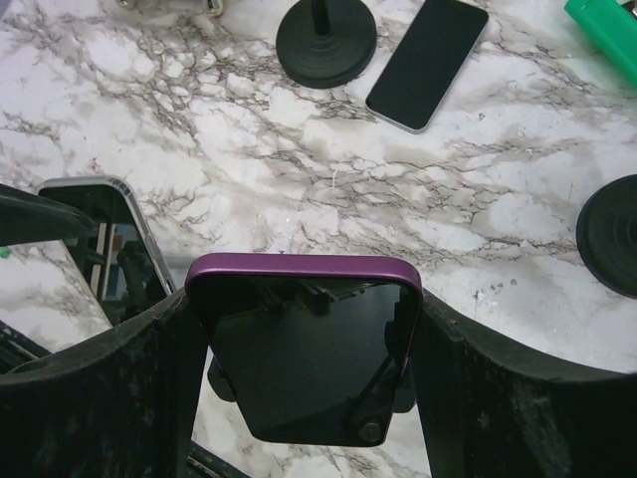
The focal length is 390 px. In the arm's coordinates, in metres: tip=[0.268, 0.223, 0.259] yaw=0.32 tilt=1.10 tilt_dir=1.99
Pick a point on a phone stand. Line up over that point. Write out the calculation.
Phone stand: at (325, 37)
Where the gripper would land: (306, 293)
Offset right in the image ≈ -0.026 m (measured parallel to the ground, though from here the point appears right of the landing spot)
Offset up in the image ≈ 0.289 m
Image right, in the arm's axes = (cos(yaw), sin(yaw)) = (cos(0.32), sin(0.32)) = (0.949, 0.315)
Image up, in the arm's axes = (-sin(yaw), cos(yaw)) = (-0.315, 0.949)
Move = offset right · image right + offset up · image up = -0.026 · (0.949, 0.315) + 0.289 · (-0.315, 0.949) = (-0.116, 0.266) m
Goal = tip + move = (0.268, 0.223) + (-0.116, 0.266) = (0.152, 0.489) m
Distance to move = √((-0.116)² + 0.266²) = 0.290 m
Lined up before the move (within 0.02 m)? 0.290 ≥ 0.02, so no
